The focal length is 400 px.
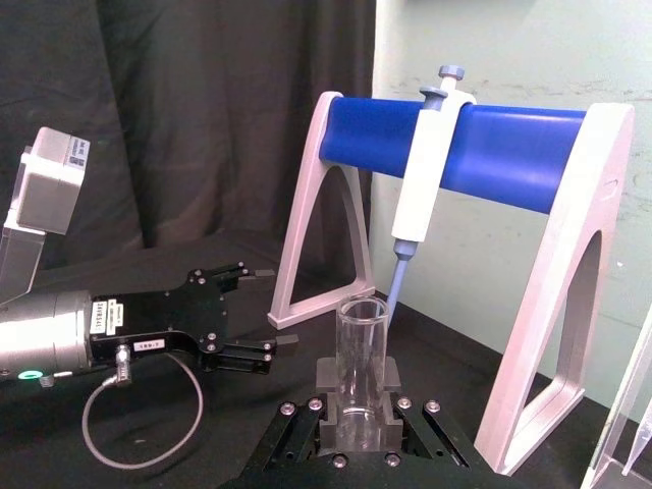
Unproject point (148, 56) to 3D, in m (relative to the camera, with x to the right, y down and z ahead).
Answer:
(-0.275, -0.293, 0.617)

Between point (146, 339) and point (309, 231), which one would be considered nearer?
point (146, 339)

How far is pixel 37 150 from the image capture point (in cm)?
19.5

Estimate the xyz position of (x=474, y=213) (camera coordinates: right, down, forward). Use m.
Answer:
(0.288, -0.061, 0.775)

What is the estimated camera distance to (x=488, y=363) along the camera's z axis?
1.509 ft

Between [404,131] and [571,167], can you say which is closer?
[571,167]

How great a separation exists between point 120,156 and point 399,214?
507 millimetres

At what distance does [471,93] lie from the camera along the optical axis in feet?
2.33

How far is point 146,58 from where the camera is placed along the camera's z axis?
0.62m

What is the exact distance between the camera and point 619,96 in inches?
21.70

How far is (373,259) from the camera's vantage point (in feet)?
3.38

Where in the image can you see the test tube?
(362, 350)

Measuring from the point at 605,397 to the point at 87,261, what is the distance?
0.91m

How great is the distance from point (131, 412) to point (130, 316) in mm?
127

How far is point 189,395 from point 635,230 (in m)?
0.64

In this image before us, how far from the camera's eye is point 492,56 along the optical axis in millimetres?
665

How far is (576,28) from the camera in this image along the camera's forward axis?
568 millimetres

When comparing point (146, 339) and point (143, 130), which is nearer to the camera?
point (146, 339)
